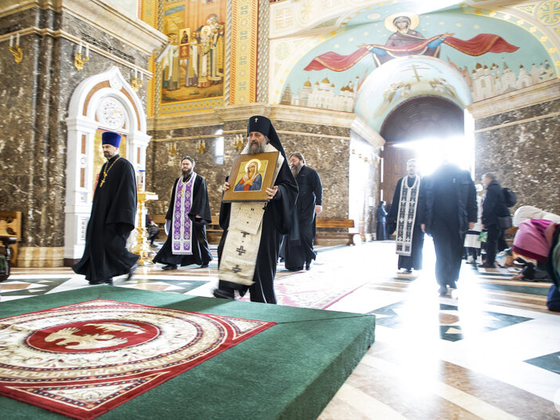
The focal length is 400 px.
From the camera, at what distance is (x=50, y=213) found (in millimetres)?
6200

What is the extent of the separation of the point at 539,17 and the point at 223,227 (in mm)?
10593

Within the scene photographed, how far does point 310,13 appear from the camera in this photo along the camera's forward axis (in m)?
11.8

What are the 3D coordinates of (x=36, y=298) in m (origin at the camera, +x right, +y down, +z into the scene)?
(-1.93, 0.70, 3.14)

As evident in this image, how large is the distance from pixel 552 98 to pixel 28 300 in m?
11.7

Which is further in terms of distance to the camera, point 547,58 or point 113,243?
point 547,58

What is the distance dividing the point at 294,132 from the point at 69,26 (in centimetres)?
742

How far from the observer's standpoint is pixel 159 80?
45.9ft

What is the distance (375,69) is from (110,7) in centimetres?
897

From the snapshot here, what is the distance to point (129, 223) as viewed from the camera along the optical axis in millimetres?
4782

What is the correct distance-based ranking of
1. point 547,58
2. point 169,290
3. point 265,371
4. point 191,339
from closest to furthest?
point 265,371 → point 191,339 → point 169,290 → point 547,58

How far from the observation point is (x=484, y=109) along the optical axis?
458 inches

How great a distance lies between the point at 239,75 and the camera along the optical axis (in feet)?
41.1

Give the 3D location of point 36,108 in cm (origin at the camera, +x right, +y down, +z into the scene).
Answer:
(-381, -159, 620)

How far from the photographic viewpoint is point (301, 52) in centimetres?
1232

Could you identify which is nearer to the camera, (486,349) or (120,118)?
(486,349)

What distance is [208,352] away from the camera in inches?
76.2

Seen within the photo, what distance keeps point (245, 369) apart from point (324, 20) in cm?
1175

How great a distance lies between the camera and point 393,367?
2223mm

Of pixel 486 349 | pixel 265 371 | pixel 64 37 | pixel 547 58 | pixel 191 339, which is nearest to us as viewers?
pixel 265 371

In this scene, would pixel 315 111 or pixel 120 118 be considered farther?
pixel 315 111

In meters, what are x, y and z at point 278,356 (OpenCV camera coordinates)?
(-0.01, 0.71, 1.93)

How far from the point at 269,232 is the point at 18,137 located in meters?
5.05
